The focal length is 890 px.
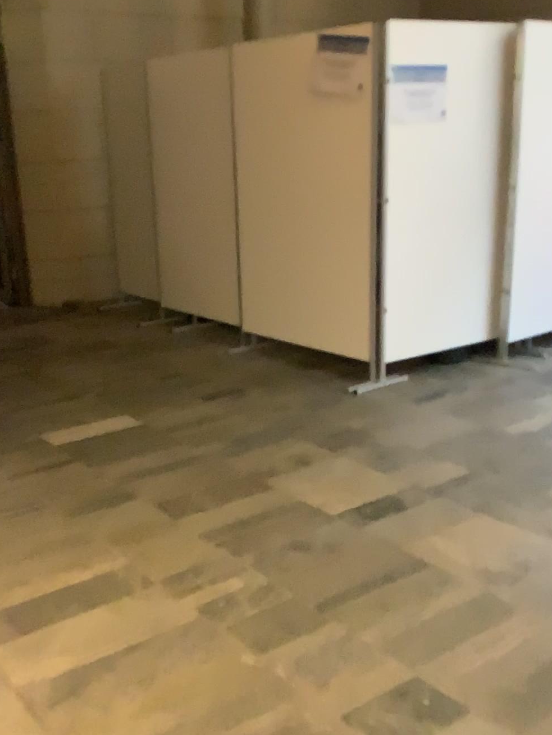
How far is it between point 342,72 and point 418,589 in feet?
10.0

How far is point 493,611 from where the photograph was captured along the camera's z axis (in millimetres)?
2716

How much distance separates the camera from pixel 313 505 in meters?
3.53

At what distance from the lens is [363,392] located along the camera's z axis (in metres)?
4.92

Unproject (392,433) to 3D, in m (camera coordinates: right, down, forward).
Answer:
(0.56, 0.32, 4.27)

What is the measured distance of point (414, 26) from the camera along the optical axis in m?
4.75

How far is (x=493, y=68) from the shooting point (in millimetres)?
5082

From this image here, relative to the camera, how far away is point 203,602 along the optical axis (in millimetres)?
2821

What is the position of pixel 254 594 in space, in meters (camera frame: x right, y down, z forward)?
(-0.07, 0.74, 2.87)

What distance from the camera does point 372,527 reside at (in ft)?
10.9

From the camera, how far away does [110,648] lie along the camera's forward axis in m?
2.56

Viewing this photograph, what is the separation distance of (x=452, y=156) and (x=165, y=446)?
7.64ft

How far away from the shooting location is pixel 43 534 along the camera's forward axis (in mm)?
3316

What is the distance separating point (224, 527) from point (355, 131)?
2.50 metres

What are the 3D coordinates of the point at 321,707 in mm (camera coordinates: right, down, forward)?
(118, 881, 2282)
